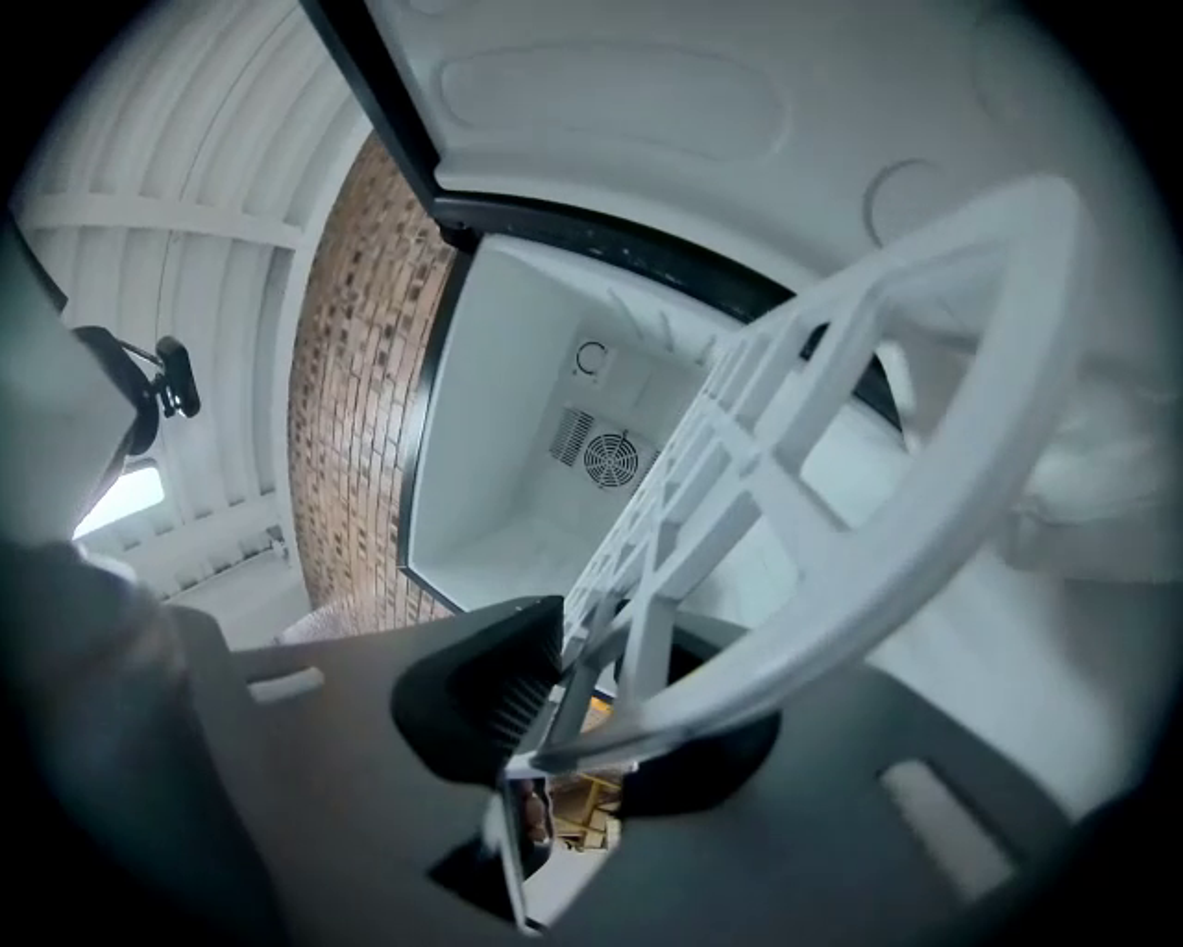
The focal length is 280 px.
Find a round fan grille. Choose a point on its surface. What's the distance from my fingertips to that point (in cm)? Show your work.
Where the fingertips would meet: at (575, 598), depth ≈ 10.7 cm
Round fan grille: at (610, 459), depth ≈ 41.9 cm
Ahead = object depth - fingertip depth = 41.9 - 10.7 = 31.2 cm
Right of the fingertips ≈ 3.4 cm
Down from the fingertips ≈ -6.3 cm
Distance = √(ahead² + right² + down²) = √(31.2² + 3.4² + (-6.3)²) = 32.0 cm
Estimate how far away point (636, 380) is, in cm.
37.8
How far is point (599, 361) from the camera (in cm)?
38.3
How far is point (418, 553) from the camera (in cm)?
30.8
